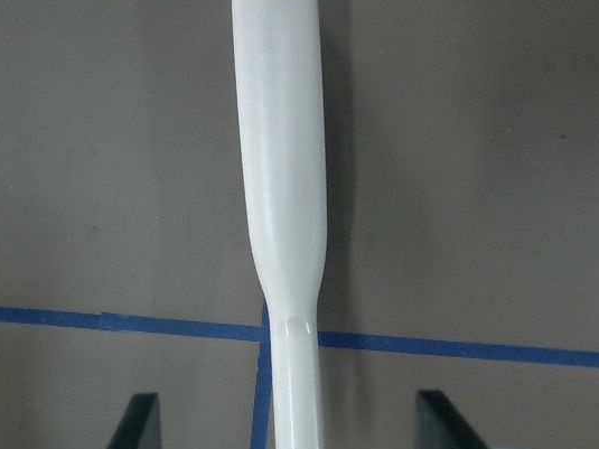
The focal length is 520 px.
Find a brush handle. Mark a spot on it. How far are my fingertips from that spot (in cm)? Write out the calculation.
Where the fingertips would meet: at (286, 415), depth ≈ 16.0 cm
Brush handle: at (275, 28), depth ≈ 22.9 cm
Ahead = object depth - fingertip depth = 22.9 - 16.0 = 6.9 cm
Right of the fingertips ≈ 0.0 cm
Down from the fingertips ≈ -14.5 cm
Distance = √(ahead² + right² + down²) = √(6.9² + 0.0² + (-14.5)²) = 16.1 cm
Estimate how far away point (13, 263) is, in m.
0.31
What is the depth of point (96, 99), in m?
0.29
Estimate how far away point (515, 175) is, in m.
0.29
